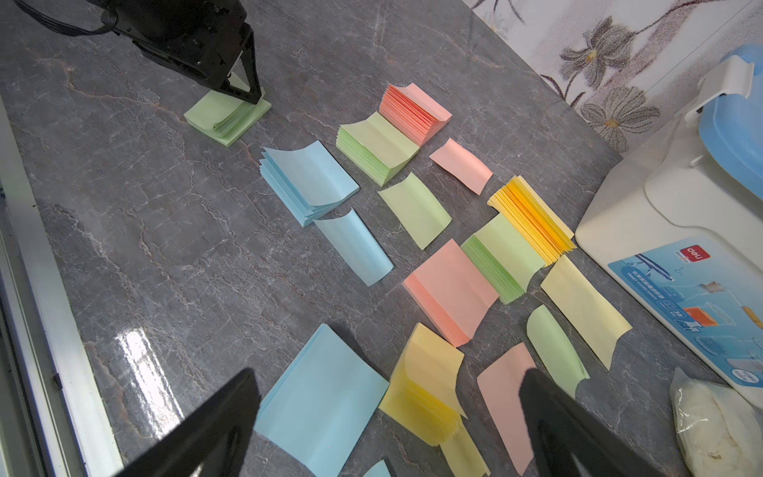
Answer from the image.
Q1. Give the straight-line distance between the blue page located at x=322, y=401 and the tool tip. (in cm)
A1. approx. 14.8 cm

Q2. Would you say the green page located at x=549, y=340 is less than 60 cm from the gripper's fingertips?
A2. yes

Q3. Relative to the TCP, is the pink page located at x=451, y=156 off to the right?
A3. yes

